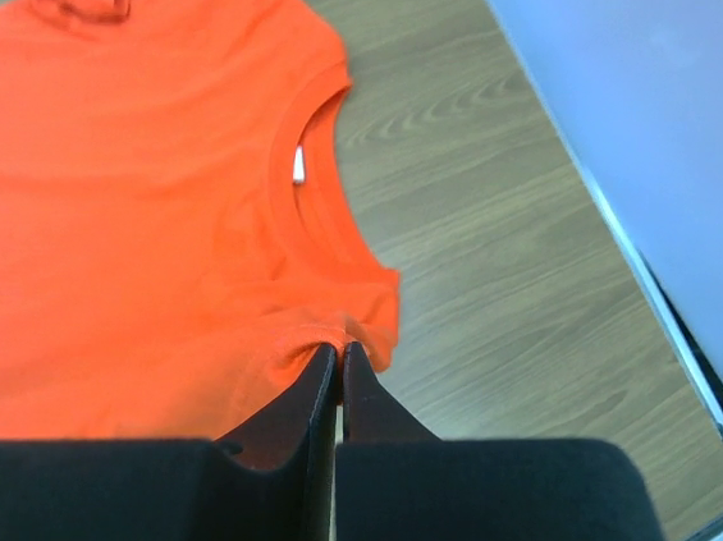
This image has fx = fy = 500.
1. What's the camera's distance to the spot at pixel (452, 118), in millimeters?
About 450 mm.
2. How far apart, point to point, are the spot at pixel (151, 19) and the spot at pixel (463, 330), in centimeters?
I get 36.7 cm.
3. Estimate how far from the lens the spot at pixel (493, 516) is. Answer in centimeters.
The spot at pixel (493, 516) sits about 3.0 cm away.
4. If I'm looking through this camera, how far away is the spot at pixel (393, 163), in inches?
Estimated at 16.9 in.
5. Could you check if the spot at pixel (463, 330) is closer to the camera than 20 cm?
No.
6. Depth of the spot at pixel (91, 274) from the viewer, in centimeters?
I'd estimate 36.7 cm.
